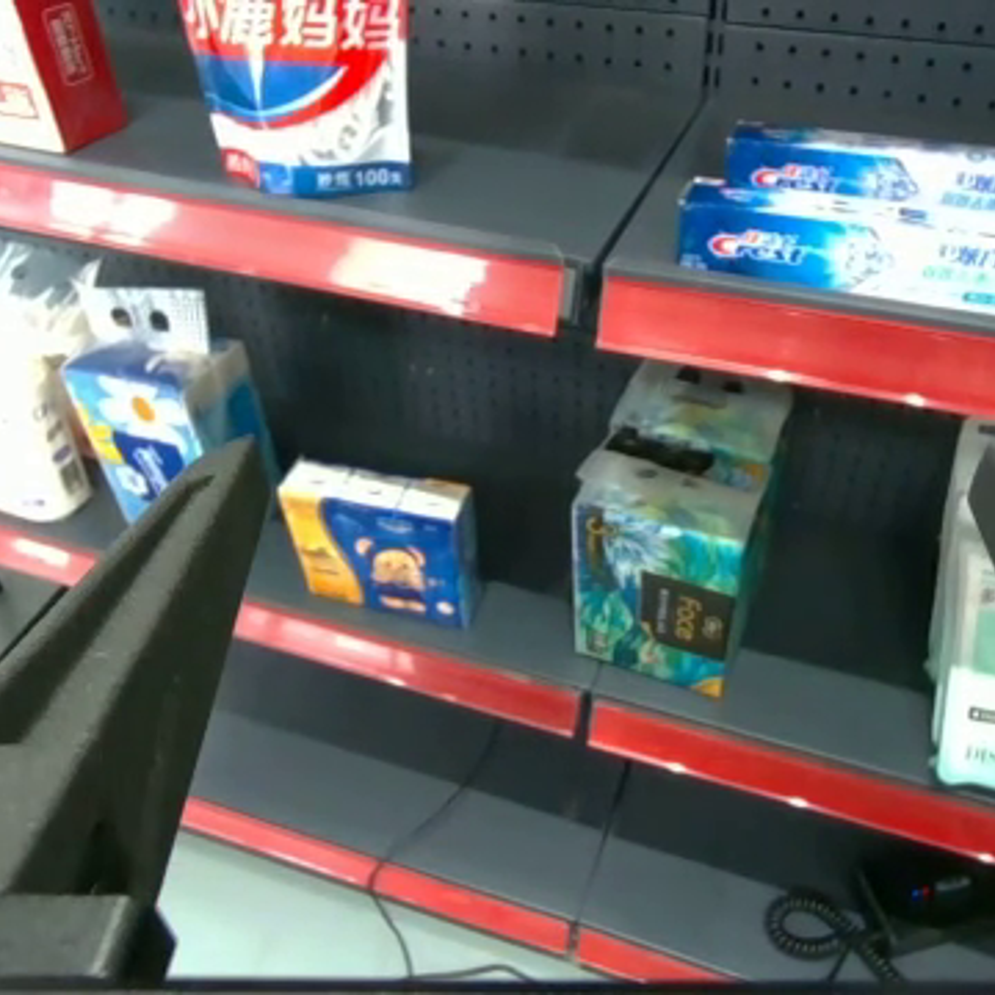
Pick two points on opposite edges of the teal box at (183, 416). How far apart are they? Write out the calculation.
True size ≈ 14.7 cm
Endpoints: (93, 439), (256, 398)
Size in pixels = √((256 - 93)² + (439 - 398)²) = 168 px
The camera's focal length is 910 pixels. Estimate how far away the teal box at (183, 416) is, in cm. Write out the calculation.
Distance = focal length × true size / size in pixels = 910 × 14.7 / 168 = 79.6 cm
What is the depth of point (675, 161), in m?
0.602
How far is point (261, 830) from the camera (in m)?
1.020
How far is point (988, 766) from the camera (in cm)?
68.6
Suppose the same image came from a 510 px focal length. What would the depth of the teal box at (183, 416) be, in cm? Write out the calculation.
Distance = focal length × true size / size in pixels = 510 × 14.7 / 168 = 44.6 cm
